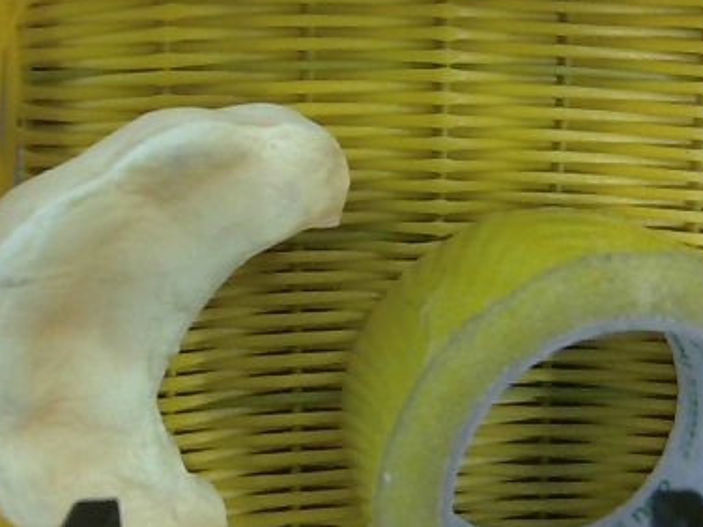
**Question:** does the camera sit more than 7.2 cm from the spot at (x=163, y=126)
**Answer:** yes

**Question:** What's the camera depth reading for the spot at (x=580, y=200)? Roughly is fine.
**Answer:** 23 cm

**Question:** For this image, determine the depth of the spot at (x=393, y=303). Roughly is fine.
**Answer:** 22 cm

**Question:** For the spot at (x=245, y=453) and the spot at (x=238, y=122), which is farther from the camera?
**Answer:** the spot at (x=245, y=453)

